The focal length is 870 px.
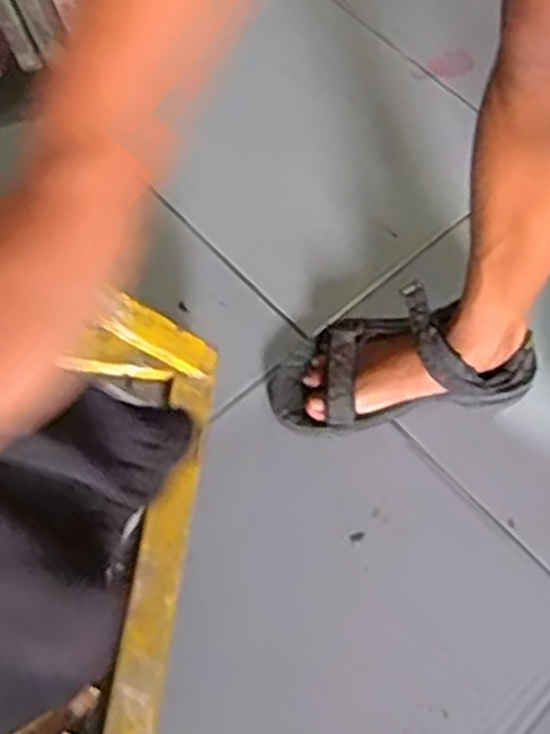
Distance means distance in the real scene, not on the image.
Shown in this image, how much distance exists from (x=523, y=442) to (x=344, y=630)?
0.867ft

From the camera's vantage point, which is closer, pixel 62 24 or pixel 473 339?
pixel 473 339

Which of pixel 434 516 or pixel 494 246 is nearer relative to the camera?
pixel 494 246

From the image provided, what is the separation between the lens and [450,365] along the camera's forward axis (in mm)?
828

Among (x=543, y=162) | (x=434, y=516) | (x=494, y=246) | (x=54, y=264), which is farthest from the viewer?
(x=434, y=516)

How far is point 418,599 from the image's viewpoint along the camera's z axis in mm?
838

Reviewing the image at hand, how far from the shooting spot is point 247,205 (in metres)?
0.98

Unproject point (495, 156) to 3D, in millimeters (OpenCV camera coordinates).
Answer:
(168, -161, 648)

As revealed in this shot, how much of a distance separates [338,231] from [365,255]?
0.04m

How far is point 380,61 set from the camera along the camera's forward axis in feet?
3.42

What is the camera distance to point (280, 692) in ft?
2.62

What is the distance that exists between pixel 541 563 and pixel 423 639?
0.14m

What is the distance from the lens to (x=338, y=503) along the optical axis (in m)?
0.86

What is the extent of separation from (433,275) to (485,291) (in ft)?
0.77

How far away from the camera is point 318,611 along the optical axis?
2.717ft

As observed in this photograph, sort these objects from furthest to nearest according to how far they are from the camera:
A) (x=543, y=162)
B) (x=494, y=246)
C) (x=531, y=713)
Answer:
1. (x=531, y=713)
2. (x=494, y=246)
3. (x=543, y=162)

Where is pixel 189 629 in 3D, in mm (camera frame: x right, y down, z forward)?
(-77, 238, 811)

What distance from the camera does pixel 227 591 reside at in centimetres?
82.4

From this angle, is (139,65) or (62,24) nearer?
(139,65)

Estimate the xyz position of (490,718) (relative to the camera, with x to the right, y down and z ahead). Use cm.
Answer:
(18.9, 30.6, 78.2)

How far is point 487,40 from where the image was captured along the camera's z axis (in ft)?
3.73

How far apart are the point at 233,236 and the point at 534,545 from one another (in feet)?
1.49

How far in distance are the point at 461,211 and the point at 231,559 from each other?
1.603ft
